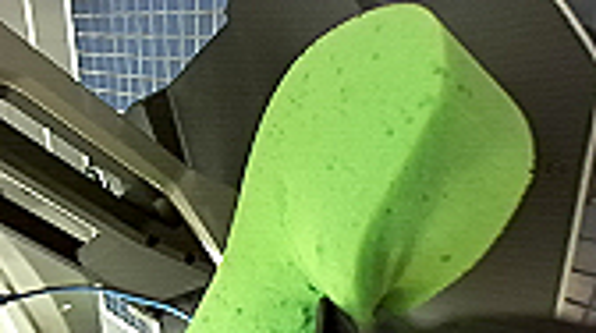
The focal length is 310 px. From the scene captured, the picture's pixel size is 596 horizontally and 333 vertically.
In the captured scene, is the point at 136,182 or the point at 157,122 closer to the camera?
the point at 136,182

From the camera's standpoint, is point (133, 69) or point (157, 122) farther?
point (133, 69)

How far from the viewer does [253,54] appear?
355mm

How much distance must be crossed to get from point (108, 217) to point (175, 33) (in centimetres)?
65.4

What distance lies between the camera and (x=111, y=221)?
0.729ft

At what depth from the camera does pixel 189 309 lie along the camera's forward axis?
0.291 metres

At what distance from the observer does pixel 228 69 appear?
1.278 ft

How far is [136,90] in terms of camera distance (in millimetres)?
868

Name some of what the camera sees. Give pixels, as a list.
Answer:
- sponge (381,168)

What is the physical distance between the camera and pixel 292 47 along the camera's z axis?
12.54 inches

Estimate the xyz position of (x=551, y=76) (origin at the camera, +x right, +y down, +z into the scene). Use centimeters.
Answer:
(16.2, -5.8, 19.0)

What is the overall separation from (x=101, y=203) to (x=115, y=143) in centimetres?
4.5

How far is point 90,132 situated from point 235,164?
194 millimetres

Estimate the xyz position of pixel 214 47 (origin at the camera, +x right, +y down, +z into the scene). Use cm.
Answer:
(-10.0, -16.3, 41.5)

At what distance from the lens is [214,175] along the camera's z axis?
1.422 feet

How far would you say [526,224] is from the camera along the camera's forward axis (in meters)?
0.213

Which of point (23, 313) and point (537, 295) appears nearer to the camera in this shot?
point (537, 295)

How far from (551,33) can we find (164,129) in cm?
42.9
